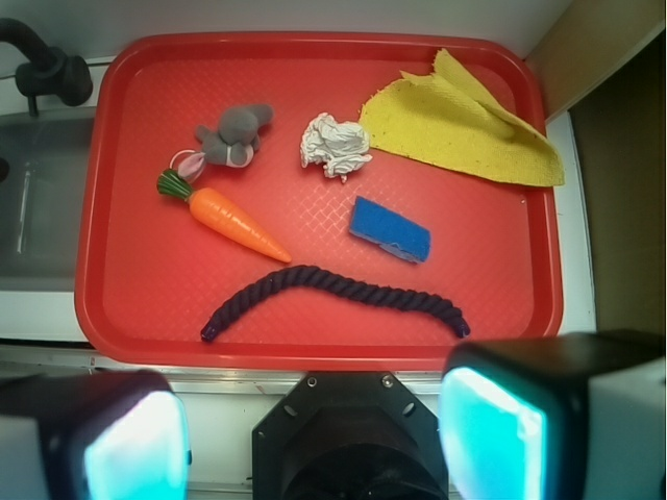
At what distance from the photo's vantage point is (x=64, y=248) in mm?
262

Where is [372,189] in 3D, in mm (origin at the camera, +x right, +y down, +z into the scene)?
(43, -51, 267)

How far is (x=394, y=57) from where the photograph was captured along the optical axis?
10.95 inches

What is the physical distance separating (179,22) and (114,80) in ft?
0.236

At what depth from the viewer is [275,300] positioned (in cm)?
25.5

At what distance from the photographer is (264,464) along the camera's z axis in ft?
0.746

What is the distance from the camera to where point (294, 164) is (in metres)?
0.268

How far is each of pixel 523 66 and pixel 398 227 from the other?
18.0 cm

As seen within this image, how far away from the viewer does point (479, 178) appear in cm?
26.9

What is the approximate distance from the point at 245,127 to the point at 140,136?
0.308ft

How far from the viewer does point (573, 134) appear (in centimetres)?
27.9

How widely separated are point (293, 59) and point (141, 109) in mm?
132

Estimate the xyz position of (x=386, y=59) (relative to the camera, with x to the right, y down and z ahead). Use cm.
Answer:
(5.8, -16.3, 27.9)

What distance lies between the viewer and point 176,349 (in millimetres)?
244

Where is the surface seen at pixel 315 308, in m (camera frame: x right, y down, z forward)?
(-0.001, 0.040, 0.255)

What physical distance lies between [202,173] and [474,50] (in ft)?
0.804

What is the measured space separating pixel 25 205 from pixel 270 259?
0.691ft

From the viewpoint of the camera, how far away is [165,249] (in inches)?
10.26
